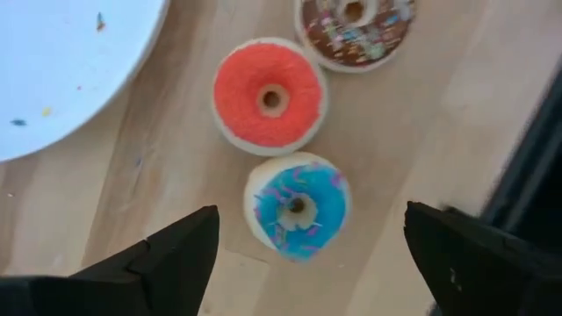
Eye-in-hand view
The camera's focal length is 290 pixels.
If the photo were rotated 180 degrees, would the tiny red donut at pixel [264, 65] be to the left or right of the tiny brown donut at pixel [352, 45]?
right

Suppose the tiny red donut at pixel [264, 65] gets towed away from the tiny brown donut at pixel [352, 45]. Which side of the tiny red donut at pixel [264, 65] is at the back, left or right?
right

